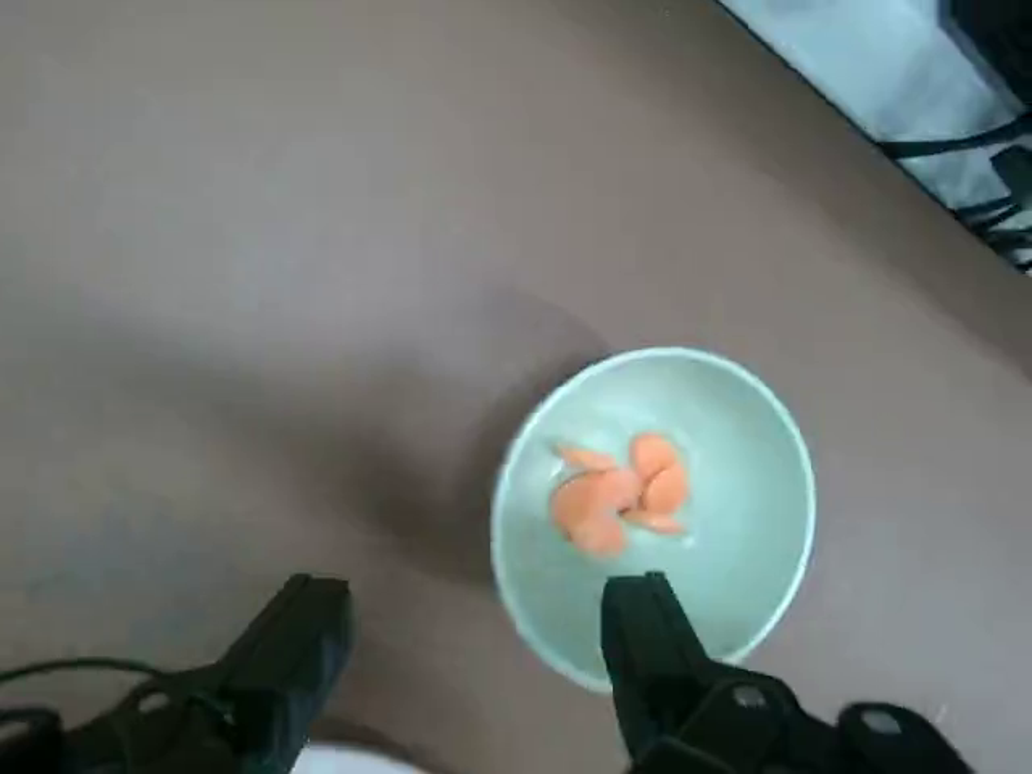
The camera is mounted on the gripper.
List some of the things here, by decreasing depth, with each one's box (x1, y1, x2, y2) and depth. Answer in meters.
orange carrot slice: [642, 464, 689, 513], 0.256 m
orange carrot slice: [621, 510, 685, 535], 0.256 m
orange carrot slice: [569, 514, 627, 558], 0.256 m
orange carrot slice: [595, 468, 642, 511], 0.256 m
orange carrot slice: [630, 432, 679, 482], 0.256 m
orange carrot slice: [550, 474, 605, 535], 0.253 m
orange carrot slice: [555, 445, 619, 471], 0.253 m
light green bowl: [492, 348, 816, 692], 0.240 m

